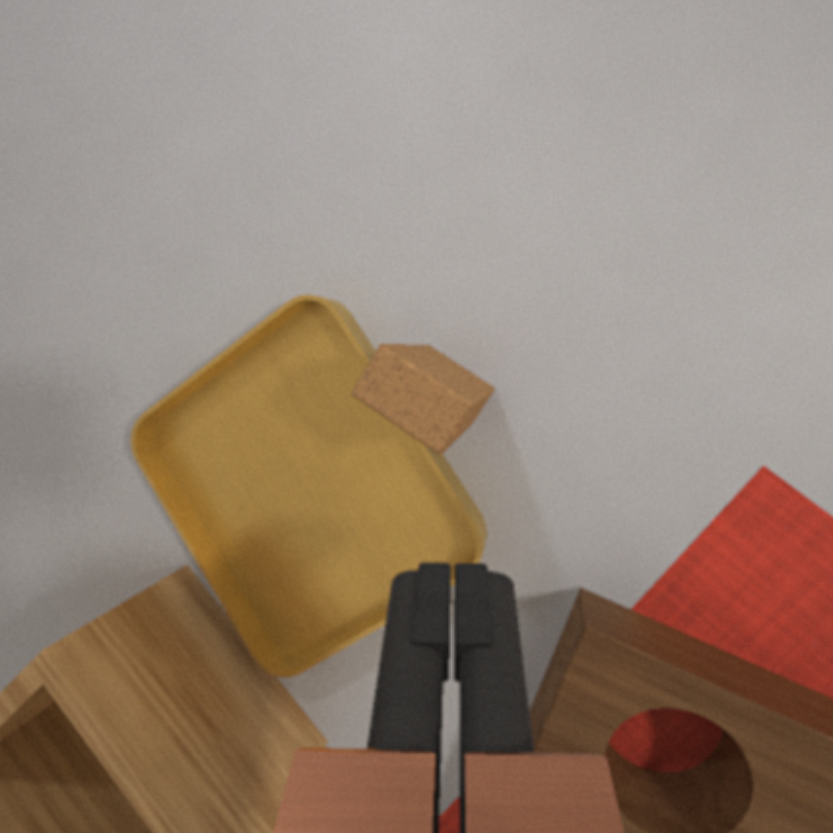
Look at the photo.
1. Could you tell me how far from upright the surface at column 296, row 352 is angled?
90 deg.
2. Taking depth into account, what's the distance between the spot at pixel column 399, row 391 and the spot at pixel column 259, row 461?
4.1 inches.
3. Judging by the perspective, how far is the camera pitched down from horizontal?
73 deg.
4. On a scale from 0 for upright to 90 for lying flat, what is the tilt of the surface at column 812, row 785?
90 deg.
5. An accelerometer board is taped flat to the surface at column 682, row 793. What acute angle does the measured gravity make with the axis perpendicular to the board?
90 deg.
